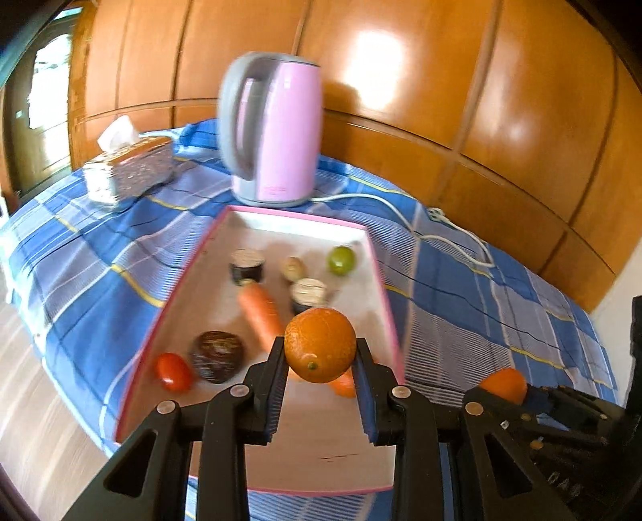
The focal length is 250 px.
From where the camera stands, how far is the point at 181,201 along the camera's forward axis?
353 millimetres

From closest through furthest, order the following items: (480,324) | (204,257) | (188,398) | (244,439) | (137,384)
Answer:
(244,439) < (137,384) < (188,398) < (204,257) < (480,324)

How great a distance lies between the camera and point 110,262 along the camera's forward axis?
0.223m

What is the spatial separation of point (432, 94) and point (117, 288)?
603mm

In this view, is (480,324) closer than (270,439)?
No

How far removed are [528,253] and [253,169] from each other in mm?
659

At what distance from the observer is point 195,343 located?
158 millimetres

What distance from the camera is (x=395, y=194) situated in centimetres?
48.6

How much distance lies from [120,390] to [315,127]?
396mm

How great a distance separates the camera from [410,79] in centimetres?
34.6

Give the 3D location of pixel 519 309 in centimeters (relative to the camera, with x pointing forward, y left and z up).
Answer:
(32.4, -35.2, -5.4)

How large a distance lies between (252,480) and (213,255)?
0.220 metres

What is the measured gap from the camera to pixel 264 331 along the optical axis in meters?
0.182

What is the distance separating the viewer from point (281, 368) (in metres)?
0.095

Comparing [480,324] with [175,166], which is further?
[175,166]

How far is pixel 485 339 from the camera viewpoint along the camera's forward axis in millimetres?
261

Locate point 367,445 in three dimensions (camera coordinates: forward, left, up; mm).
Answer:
(146, -35, -120)
